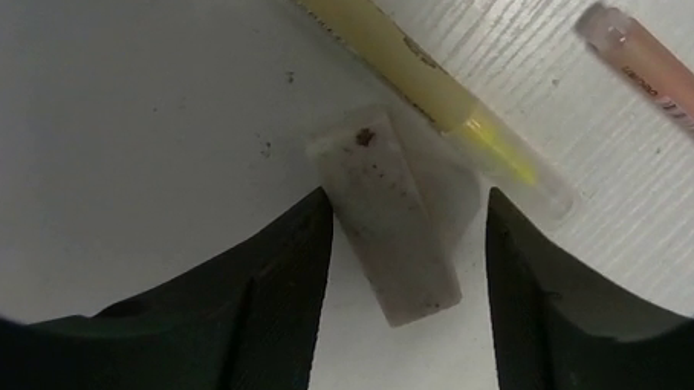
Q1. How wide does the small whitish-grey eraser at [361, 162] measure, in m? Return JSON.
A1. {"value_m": 0.020}

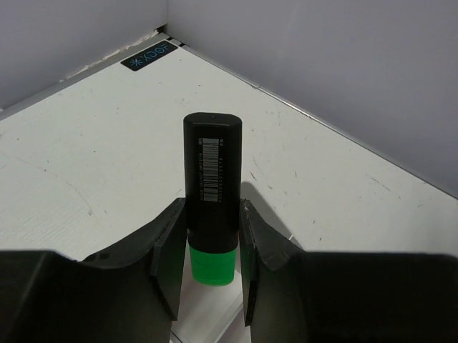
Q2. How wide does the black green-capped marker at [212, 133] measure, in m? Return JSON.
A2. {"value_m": 0.026}

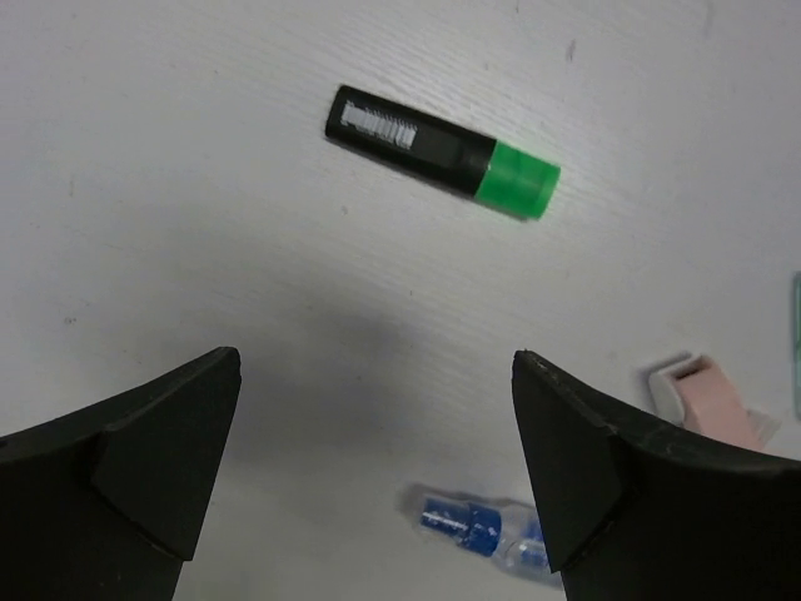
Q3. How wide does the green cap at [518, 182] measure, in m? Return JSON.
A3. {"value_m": 0.030}

